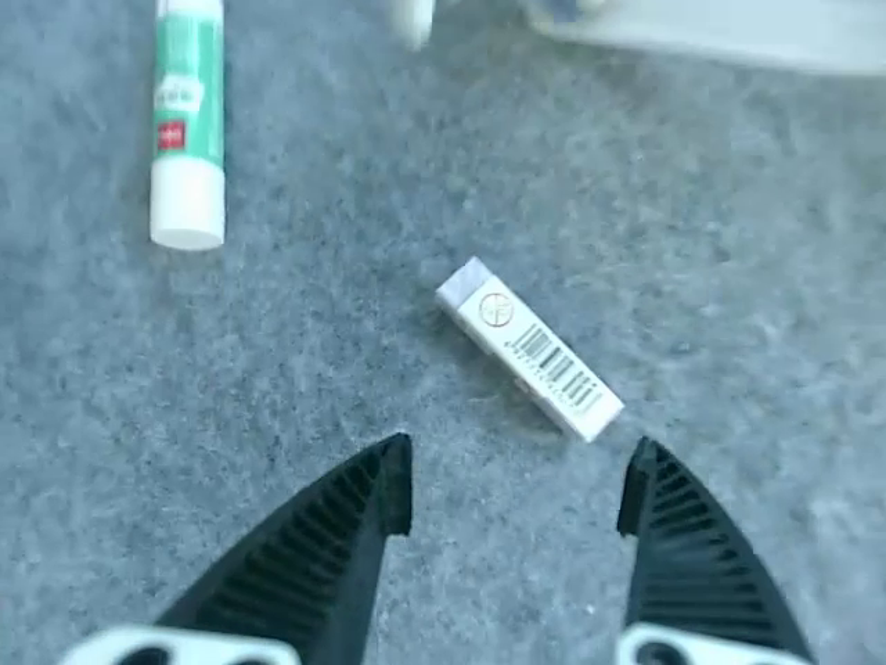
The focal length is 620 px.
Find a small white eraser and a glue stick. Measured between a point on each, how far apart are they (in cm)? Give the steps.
Small white eraser: pixel (529, 351), depth ≈ 17.2 cm
Glue stick: pixel (187, 125), depth ≈ 17.7 cm
Offset across the image ≈ 11.5 cm
Depth offset = 17.7 - 17.2 = 0.5 cm
Distance = √(offset across the image² + depth offset²) = √(11.5² + 0.5²) = 11.5 cm
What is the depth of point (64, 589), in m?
0.168
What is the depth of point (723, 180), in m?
0.205
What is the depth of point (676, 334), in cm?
19.3
